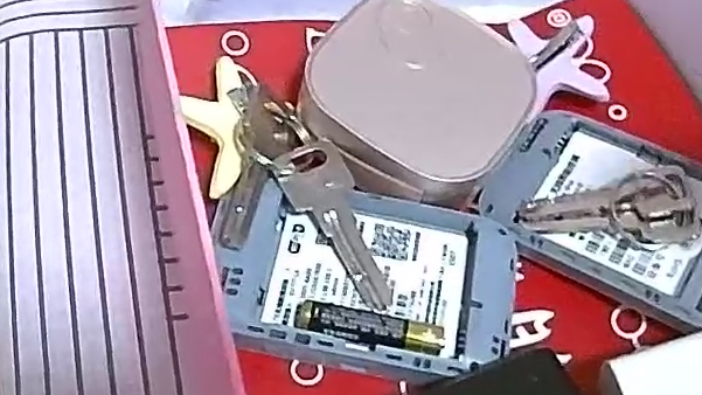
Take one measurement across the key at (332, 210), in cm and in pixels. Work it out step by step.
Physical span ≈ 6.3 cm
Edge pixels: (297, 147), (391, 312)
Apparent span = sqrt((391 - 297)^2 + (312 - 147)^2) = 190 px
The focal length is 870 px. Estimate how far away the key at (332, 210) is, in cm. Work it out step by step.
Depth = focal length * physical span / apparent span = 870 * 6.3 / 190 = 28.8 cm
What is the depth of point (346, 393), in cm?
26.2
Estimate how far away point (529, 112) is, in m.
0.29
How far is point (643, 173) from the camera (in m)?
0.28
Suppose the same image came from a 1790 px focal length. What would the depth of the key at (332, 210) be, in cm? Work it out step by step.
Depth = focal length * physical span / apparent span = 1790 * 6.3 / 190 = 59.4 cm
